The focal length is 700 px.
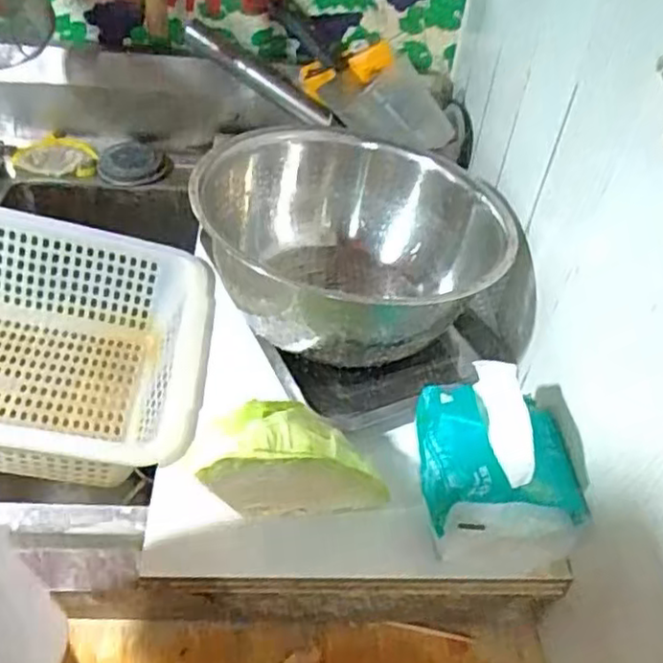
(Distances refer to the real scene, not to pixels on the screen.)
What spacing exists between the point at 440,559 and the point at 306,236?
1.157ft

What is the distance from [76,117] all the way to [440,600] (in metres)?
0.74

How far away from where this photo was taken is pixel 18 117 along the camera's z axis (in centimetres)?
91.1

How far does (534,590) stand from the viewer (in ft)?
1.64

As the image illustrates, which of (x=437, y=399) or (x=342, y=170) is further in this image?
(x=342, y=170)

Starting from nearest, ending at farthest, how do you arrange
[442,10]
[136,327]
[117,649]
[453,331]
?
[117,649] < [453,331] < [136,327] < [442,10]

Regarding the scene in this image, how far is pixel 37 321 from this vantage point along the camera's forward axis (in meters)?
0.72

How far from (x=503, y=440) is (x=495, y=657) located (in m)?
0.18

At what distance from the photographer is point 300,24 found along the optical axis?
0.84 m

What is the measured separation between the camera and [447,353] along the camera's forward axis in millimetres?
636

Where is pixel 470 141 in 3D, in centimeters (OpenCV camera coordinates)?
(15.3, -20.9, 76.5)

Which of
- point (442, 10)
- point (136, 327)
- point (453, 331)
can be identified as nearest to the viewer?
point (453, 331)

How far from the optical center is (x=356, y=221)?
0.70 m

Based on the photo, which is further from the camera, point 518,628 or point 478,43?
point 478,43

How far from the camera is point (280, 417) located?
0.47 metres

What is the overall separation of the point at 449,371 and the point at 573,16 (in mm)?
304

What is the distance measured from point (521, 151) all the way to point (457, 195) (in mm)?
72

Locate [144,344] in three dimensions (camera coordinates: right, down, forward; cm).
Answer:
(-19.7, 1.4, 73.2)

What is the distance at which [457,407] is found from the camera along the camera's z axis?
20.37 inches

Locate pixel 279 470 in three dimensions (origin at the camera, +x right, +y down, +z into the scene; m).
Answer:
(-0.034, 0.091, 0.456)

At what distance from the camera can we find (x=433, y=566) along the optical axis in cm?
48.3

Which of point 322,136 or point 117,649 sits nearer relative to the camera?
point 117,649

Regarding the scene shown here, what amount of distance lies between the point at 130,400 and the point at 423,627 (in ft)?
1.10
